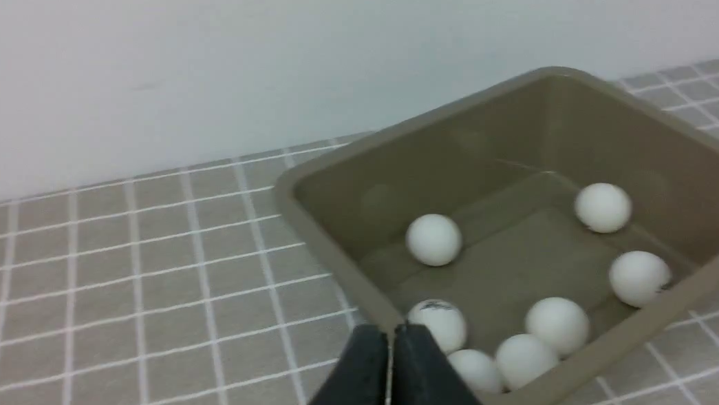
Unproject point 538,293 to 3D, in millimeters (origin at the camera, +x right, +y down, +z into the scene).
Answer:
(130, 66, 447)

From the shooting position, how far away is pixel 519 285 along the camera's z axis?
1.482 feet

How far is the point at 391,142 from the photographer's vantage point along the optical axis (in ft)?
1.457

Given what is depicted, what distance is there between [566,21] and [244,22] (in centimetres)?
32.0

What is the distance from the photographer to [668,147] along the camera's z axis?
460 millimetres

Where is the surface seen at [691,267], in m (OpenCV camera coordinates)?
(0.254, 0.050, 0.470)

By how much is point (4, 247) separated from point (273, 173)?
21.5cm

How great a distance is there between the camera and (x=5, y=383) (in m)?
0.396

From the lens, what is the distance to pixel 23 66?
467 mm

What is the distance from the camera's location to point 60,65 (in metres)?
0.475

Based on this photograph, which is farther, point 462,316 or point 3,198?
point 3,198

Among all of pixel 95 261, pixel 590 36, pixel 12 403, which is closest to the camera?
pixel 12 403

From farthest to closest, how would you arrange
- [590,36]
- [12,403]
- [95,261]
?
[590,36]
[95,261]
[12,403]

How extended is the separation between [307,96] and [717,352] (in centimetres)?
37.9

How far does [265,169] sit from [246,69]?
0.089m

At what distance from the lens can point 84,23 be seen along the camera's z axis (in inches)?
18.18

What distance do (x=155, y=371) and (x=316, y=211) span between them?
14.7cm

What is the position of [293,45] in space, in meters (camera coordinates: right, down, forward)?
(-0.055, -0.131, 0.523)

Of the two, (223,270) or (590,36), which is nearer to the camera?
(223,270)

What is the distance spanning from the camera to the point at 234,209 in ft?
1.699

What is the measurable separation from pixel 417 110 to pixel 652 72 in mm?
298

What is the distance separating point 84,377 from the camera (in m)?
0.400
